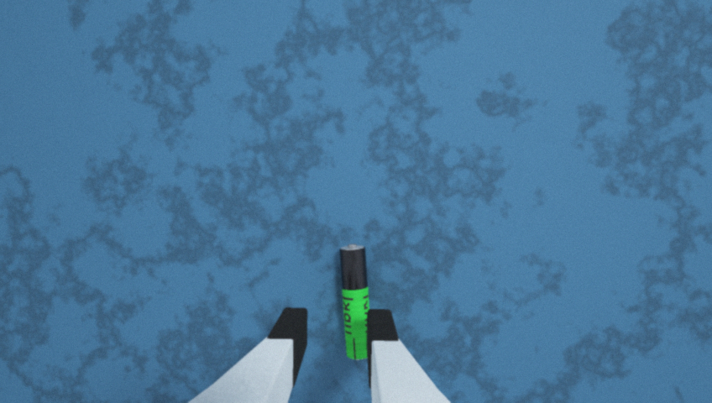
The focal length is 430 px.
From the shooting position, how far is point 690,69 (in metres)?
0.165

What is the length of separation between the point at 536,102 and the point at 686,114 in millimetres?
56

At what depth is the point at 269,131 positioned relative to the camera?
0.178 metres

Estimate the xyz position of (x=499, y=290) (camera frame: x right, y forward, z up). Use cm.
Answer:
(5.8, 17.5, -3.6)

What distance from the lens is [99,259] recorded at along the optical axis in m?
0.186

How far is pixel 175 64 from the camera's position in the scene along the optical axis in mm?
179

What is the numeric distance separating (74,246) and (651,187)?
0.240m

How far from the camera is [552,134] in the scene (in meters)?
0.170

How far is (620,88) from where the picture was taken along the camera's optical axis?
0.167 m

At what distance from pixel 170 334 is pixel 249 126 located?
0.315 ft

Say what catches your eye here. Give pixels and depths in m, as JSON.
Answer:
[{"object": "battery", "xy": [354, 299], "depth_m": 0.168}]

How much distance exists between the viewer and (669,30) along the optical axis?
16.5 cm

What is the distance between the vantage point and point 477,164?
0.173 meters

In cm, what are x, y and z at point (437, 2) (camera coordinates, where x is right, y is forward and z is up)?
(3.2, 17.0, 7.9)

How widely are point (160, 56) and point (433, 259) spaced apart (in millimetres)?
141
